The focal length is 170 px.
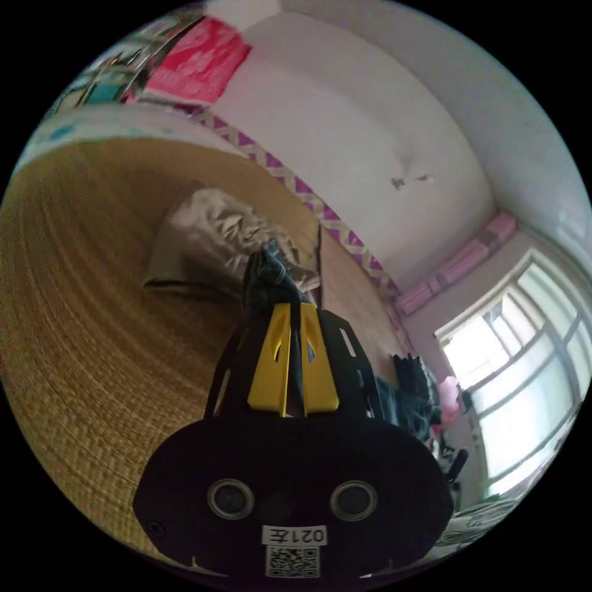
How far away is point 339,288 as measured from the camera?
81.6cm

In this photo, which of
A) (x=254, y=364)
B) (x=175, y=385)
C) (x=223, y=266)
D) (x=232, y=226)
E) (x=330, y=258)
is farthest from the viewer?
(x=330, y=258)

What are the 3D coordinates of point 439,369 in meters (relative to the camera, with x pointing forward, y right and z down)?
(1.254, 1.324, 0.649)

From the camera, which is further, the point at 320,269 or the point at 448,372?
the point at 448,372

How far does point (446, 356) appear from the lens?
1.273 metres

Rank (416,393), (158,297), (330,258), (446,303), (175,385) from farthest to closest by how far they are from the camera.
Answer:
(446,303)
(330,258)
(416,393)
(158,297)
(175,385)

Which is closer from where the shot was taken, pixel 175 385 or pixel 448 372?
pixel 175 385

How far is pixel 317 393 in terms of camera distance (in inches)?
2.56

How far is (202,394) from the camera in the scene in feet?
0.594

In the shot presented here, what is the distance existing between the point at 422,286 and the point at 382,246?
2.168ft

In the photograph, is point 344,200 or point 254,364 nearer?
point 254,364

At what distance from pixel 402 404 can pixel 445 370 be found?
3.810ft

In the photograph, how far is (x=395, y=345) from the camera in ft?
3.395

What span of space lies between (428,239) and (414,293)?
2.130 feet

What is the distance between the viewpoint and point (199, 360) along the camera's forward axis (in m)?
0.204

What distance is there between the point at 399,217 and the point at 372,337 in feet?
4.775

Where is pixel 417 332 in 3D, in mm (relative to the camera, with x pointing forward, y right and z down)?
(1621, 1279, 346)

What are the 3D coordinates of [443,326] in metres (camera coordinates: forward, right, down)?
(1.419, 1.486, 0.265)

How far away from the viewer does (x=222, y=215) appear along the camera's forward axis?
0.358 meters

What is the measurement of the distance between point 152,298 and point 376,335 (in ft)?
2.961

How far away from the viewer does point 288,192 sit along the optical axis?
1393 millimetres

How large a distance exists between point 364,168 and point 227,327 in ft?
5.935

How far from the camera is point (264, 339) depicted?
3.52 inches
